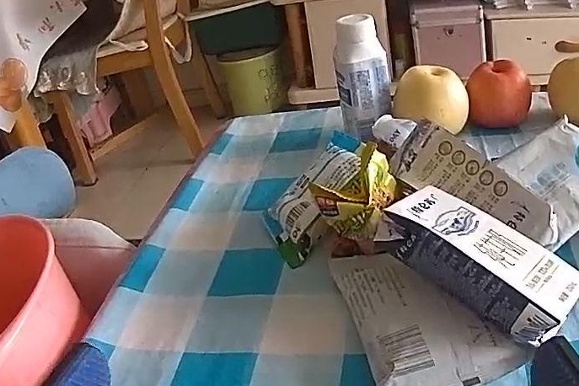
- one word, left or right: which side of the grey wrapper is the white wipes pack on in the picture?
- Right.
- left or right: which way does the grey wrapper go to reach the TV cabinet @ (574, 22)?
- Right.
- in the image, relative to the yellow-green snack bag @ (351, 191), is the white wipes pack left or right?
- Right.
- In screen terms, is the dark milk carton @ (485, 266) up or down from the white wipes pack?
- Down.
